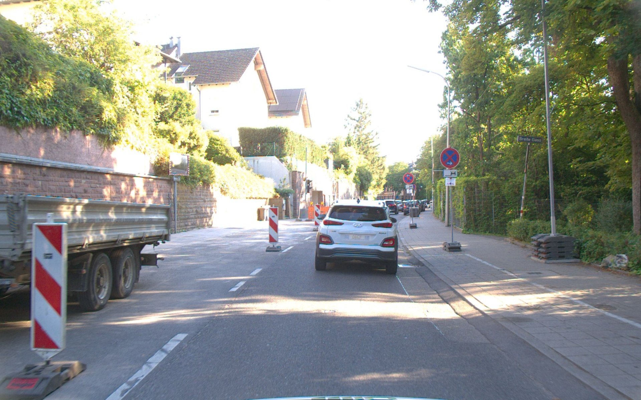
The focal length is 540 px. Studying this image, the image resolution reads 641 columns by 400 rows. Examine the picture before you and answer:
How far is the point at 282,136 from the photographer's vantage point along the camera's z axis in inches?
1867

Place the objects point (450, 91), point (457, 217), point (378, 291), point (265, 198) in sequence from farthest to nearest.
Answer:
point (265, 198), point (450, 91), point (457, 217), point (378, 291)

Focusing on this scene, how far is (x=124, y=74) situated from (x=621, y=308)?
2032 centimetres

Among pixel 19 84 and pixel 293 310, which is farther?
pixel 19 84

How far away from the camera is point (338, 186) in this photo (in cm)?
6621

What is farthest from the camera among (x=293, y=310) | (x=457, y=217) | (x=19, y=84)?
(x=457, y=217)

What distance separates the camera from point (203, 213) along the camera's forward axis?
2784 centimetres

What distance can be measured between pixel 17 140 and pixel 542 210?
880 inches

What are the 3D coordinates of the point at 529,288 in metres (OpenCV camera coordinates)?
(3.37, 1.45, 8.91)

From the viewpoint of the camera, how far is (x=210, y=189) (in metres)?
29.3

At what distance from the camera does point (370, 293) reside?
9195 millimetres

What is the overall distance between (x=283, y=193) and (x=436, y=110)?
15970mm

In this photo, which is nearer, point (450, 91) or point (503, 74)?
point (503, 74)

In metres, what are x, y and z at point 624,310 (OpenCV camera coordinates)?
(3.90, 1.42, 7.05)

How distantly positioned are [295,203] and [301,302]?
37945mm

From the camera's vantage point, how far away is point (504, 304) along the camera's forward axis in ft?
25.8

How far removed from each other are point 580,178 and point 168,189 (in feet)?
69.7

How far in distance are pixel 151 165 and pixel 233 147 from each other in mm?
21704

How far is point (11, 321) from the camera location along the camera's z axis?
6.84 metres

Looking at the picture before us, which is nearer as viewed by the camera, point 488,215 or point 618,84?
point 618,84

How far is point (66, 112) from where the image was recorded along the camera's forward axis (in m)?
16.7

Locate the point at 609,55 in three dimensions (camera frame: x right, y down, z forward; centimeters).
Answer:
(535, -255, 1016)

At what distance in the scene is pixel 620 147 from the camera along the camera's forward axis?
16014mm
